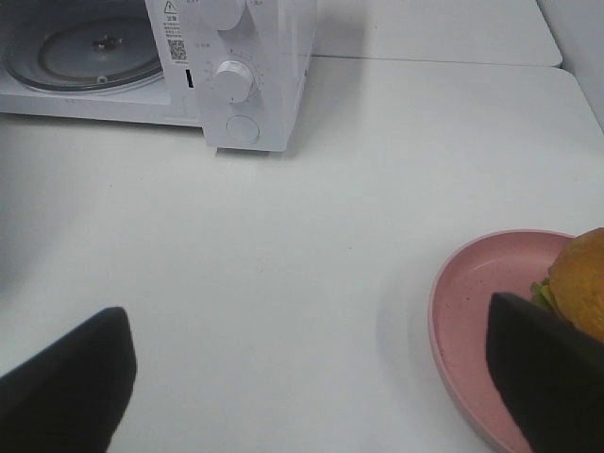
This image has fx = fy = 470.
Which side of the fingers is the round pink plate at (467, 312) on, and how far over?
Right: 141 mm.
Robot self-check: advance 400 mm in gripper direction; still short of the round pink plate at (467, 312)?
No.
